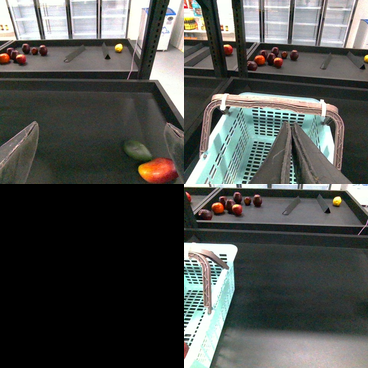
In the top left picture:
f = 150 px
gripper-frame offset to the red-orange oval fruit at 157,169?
18.7 cm to the right, 33.3 cm down and 18.9 cm forward to get there.
